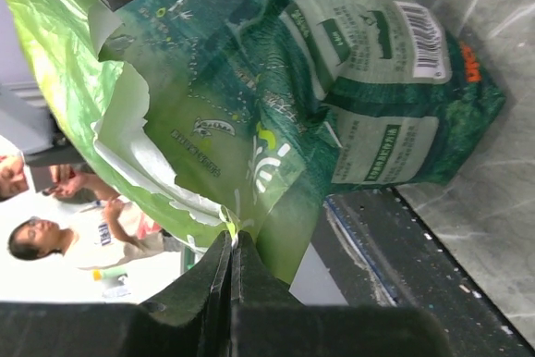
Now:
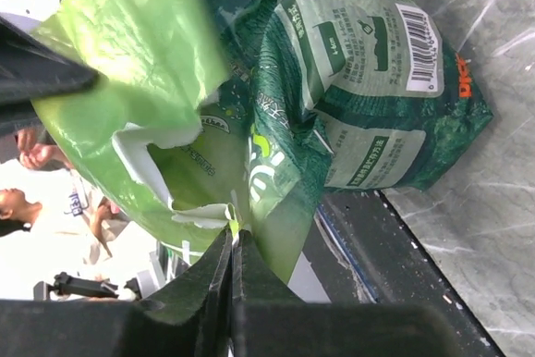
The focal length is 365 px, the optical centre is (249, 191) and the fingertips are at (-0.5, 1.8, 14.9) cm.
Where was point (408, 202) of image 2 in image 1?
[420, 193]
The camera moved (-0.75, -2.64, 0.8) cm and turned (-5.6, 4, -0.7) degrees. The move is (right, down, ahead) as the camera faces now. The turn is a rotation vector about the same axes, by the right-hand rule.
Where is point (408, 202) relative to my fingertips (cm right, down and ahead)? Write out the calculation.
In image 1: (420, 193)
Lens distortion: small
Corrected for the turn = (420, 193) rotated by (5.6, -4, 0.7) degrees = (391, 160)
Shift in y = 160 − 202 = -42 px
Pixels from centre = 160 − 191 = -31 px
Depth = (focal length × move down − pixels from centre × move ahead) ÷ shift = (365 × (-2.64) − (-31) × 0.8) ÷ (-42) = (-963.6 − (-24.8)) ÷ (-42) = -938.8 ÷ (-42) = 22.4 cm
Right of the camera = (x − centre x) × depth ÷ focal length = (408 − 249) × 22.4 ÷ 365 = 9.8 cm
Down from the camera = (y − centre y) × depth ÷ focal length = (202 − 191) × 22.4 ÷ 365 = 0.7 cm
Offset = (right, down, depth) − fingertips = (9.8, 0.7, 22.4) − (-0.5, 1.8, 14.9) = (10.3, -1.1, 7.5) cm
Between the fingers? no
